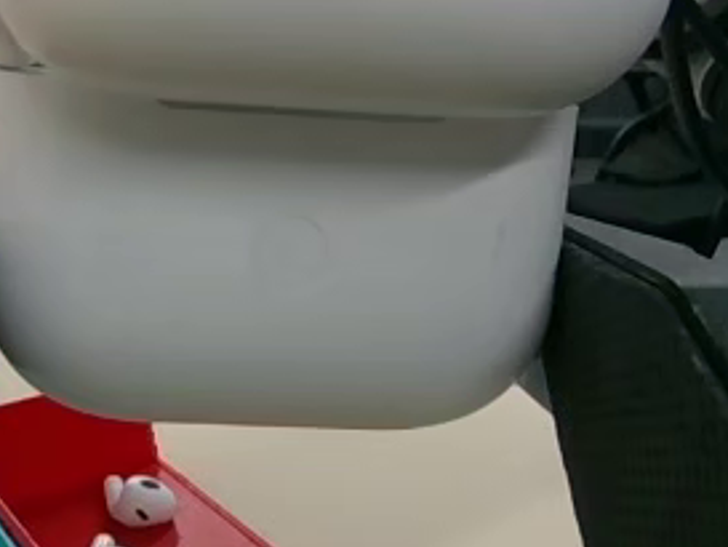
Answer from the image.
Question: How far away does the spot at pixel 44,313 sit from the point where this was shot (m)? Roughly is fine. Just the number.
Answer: 0.09

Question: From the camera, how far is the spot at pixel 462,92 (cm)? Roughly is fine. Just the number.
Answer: 8

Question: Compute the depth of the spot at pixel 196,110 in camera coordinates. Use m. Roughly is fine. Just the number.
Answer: 0.08

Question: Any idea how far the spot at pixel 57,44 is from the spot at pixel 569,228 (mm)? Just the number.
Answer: 51

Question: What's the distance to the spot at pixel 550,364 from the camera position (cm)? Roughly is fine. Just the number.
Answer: 10

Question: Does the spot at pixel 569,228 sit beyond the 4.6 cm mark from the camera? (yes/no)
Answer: yes

